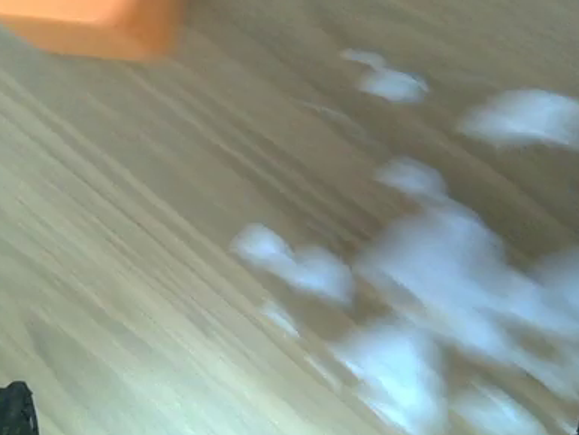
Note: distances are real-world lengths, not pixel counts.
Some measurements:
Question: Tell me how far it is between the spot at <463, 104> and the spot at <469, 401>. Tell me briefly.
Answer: About 8.2 cm.

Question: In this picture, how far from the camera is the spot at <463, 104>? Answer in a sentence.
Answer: The depth is 16.5 cm.

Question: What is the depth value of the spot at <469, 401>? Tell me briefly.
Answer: Roughly 16.0 cm from the viewpoint.

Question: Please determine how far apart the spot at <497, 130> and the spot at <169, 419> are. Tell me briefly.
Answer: Around 12.6 cm.

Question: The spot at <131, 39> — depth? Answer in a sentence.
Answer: The depth is 16.4 cm.

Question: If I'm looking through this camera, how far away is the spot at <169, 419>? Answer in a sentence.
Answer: I'd say 17.4 cm.

